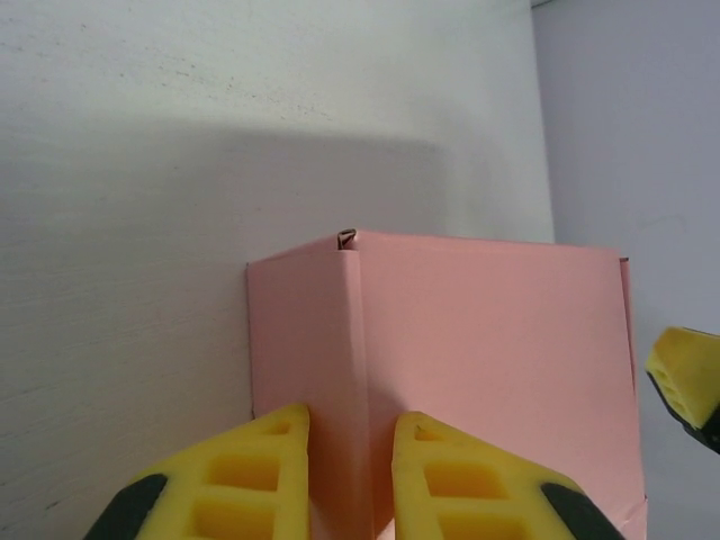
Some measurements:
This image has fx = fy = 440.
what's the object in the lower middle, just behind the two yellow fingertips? it's a pink cardboard box.
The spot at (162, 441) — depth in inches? About 3.6 inches.
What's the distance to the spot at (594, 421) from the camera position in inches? About 5.3 inches.
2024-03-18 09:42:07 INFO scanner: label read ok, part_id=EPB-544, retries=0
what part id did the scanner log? EPB-544
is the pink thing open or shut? it looks shut.
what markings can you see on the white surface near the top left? small dark specks
